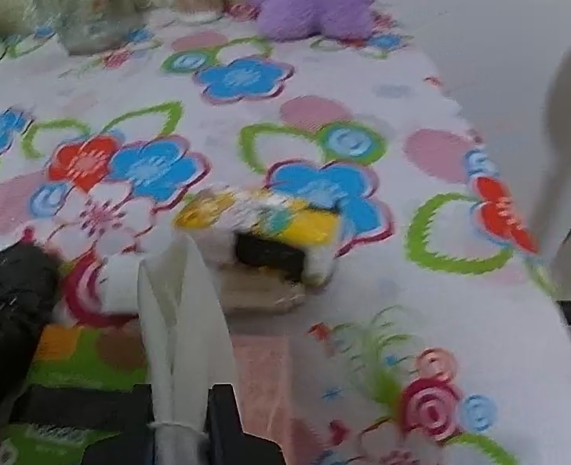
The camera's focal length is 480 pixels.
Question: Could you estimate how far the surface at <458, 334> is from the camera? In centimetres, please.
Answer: Approximately 21.6 centimetres.

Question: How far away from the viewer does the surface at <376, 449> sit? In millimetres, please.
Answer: About 175 millimetres from the camera.

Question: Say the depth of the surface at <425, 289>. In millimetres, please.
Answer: About 235 millimetres from the camera.

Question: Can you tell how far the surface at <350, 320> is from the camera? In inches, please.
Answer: The camera is 8.7 inches from the surface at <350, 320>.

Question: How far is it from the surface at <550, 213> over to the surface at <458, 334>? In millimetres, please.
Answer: They're about 752 millimetres apart.

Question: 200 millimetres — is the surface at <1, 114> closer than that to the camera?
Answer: nope

